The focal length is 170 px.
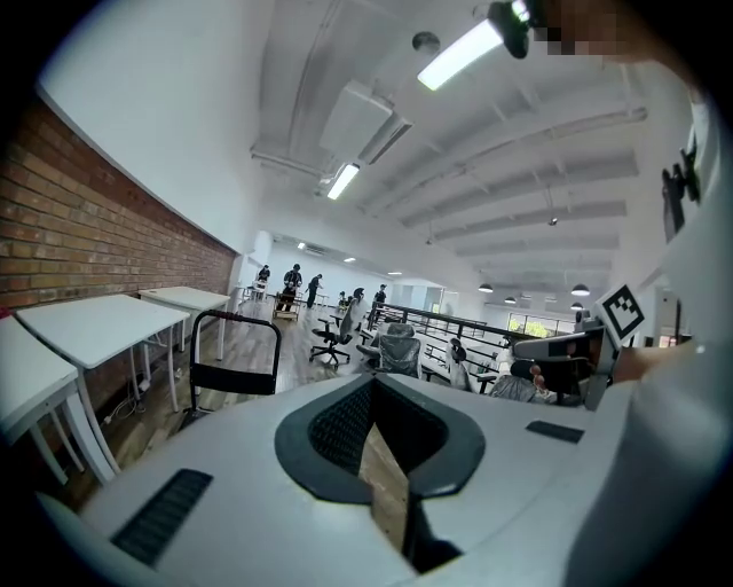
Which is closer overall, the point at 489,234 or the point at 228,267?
the point at 228,267

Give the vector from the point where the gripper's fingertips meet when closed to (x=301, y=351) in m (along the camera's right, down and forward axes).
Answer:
(-1.106, 0.907, 2.494)

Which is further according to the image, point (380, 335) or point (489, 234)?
point (489, 234)

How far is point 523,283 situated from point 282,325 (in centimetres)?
771.6

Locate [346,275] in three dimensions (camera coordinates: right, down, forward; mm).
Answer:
(-798, -549, 5820)

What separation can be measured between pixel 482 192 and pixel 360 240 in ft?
10.295

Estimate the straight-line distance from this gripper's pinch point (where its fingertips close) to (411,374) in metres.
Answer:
2.004

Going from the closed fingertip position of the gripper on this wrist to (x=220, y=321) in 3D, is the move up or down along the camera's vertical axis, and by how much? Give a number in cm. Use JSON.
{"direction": "down", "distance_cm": 28.1}

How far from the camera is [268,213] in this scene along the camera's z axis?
3478 millimetres

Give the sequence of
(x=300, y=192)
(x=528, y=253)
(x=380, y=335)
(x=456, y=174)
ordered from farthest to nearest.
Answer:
1. (x=528, y=253)
2. (x=300, y=192)
3. (x=456, y=174)
4. (x=380, y=335)

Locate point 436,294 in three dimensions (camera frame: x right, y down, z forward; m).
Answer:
(2.182, 0.072, 5.436)

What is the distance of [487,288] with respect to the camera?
522.6 centimetres

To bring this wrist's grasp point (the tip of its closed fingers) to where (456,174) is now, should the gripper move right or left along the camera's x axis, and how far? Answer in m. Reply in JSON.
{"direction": "right", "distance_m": 1.417}

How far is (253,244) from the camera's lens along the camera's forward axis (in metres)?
3.384

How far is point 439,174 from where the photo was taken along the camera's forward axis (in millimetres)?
2569

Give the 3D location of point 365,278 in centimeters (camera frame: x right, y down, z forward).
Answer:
(-13.9, -47.5, 590.2)

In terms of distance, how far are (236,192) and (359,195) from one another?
2.701m

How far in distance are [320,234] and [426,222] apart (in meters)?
3.014

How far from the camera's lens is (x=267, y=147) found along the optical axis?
2043 millimetres

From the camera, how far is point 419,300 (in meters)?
5.591

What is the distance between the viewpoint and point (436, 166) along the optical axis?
2407 mm

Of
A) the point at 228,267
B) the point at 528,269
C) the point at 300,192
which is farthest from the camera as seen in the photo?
the point at 528,269

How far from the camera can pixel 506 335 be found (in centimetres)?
180.7

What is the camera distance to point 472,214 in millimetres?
3849

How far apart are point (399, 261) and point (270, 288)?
167.18 inches

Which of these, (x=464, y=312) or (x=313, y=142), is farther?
(x=464, y=312)

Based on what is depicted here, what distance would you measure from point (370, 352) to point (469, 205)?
3643mm
